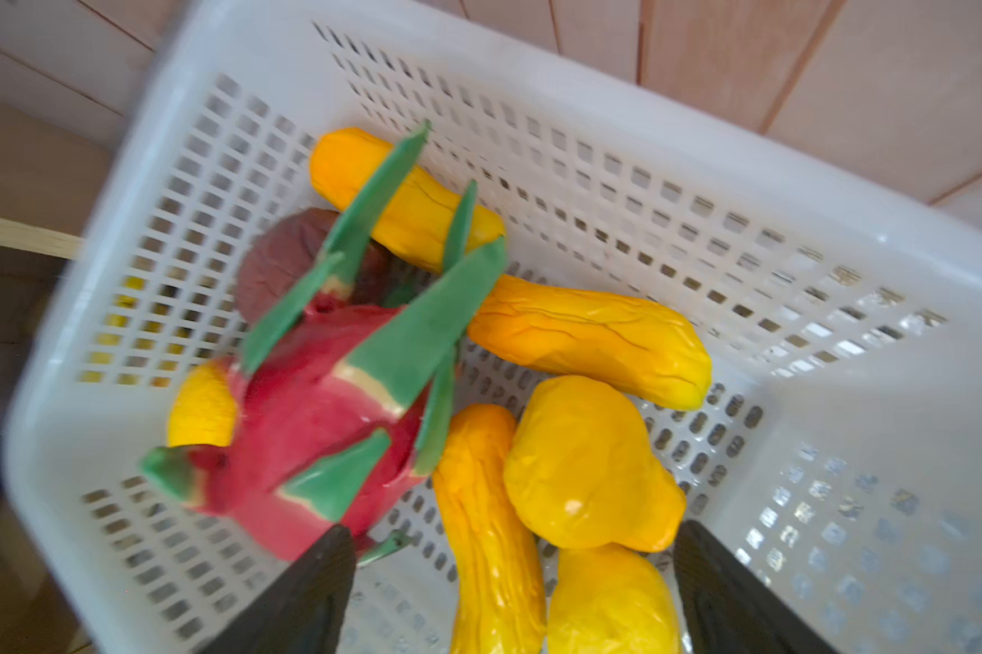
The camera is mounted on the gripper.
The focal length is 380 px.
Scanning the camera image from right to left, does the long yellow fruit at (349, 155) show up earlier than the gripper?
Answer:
no
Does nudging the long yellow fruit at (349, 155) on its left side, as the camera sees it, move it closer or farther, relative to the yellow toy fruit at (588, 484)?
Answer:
closer
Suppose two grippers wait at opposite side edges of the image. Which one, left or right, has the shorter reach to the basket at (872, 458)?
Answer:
right
